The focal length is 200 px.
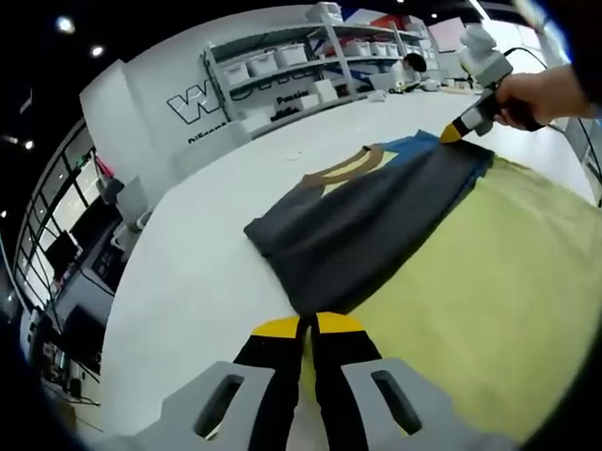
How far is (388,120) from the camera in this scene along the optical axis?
0.460 meters

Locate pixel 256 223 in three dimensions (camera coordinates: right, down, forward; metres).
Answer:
(-0.056, -0.002, 0.223)

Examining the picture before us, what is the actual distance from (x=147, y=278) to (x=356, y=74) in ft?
12.360

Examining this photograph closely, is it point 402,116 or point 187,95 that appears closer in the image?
point 402,116

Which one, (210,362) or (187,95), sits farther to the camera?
(187,95)

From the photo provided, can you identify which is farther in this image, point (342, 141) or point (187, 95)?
point (187, 95)

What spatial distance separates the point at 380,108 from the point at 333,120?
8.21 inches

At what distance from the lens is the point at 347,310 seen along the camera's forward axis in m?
0.117

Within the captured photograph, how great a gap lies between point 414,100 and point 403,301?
38.35 inches

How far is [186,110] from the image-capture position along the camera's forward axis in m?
1.850

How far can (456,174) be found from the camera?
17.4 centimetres

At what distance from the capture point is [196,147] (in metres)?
0.871

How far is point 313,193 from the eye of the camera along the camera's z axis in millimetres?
249

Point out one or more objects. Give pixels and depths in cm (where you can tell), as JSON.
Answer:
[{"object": "brown collar", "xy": [346, 167], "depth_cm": 28.1}, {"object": "garment", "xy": [367, 221], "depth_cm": 16.8}, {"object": "white table", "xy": [207, 272], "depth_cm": 20.0}, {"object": "yellow-green template", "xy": [479, 291]}]

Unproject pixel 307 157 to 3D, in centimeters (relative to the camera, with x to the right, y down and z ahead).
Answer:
(0.3, -13.6, 38.6)

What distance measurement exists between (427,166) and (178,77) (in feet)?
9.334

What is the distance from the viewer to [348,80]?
2.017 m

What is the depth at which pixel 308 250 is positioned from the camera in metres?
0.159
